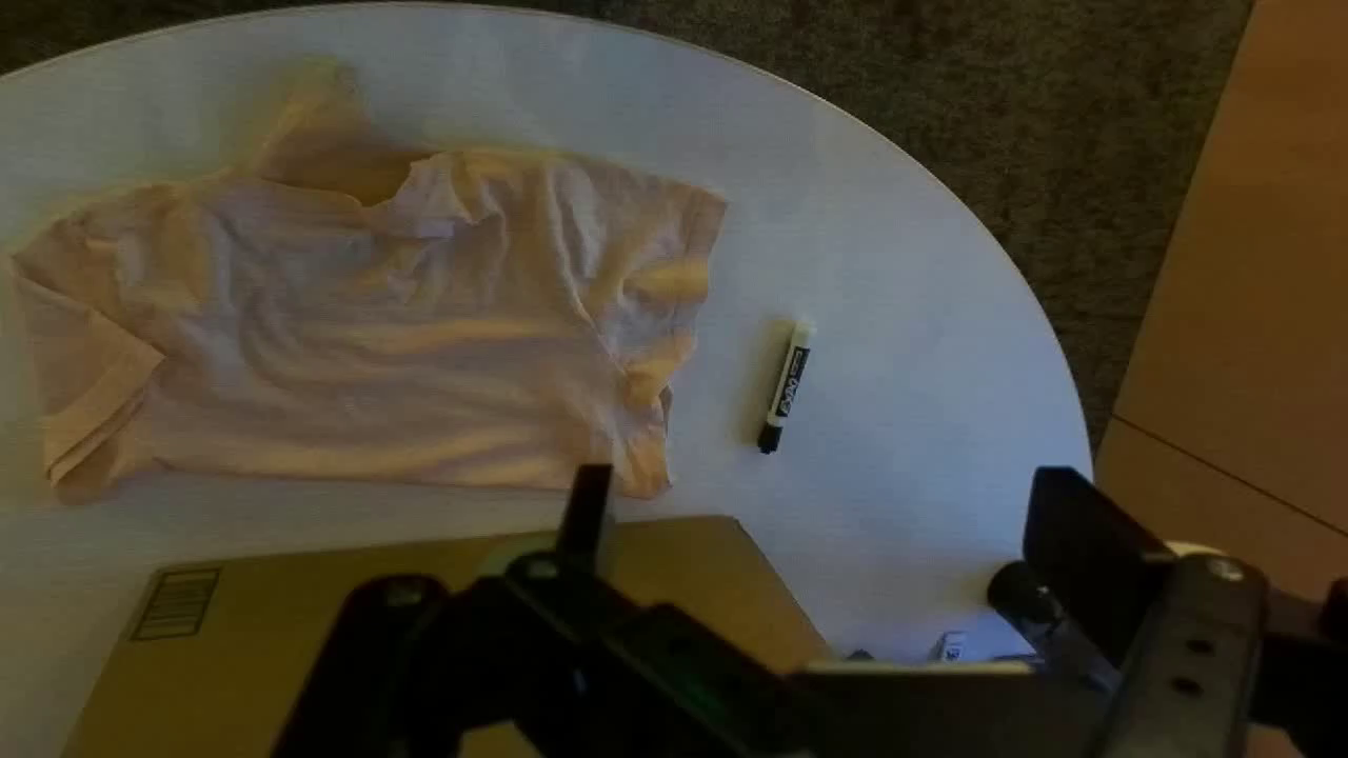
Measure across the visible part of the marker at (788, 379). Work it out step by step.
True size ≈ 12.2 cm
Opposite edges: (765, 453), (807, 323)
Size in pixels = √((807 - 765)² + (453 - 323)²) = 137 px
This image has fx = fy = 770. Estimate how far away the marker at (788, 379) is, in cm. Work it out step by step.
Depth = focal length × true size / size in pixels = 770 × 12.2 / 137 = 68.6 cm
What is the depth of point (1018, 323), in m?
0.716
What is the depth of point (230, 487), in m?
0.573
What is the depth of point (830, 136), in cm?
59.8
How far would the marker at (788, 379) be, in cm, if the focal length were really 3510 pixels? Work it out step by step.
Depth = focal length × true size / size in pixels = 3510 × 12.2 / 137 = 312.6 cm
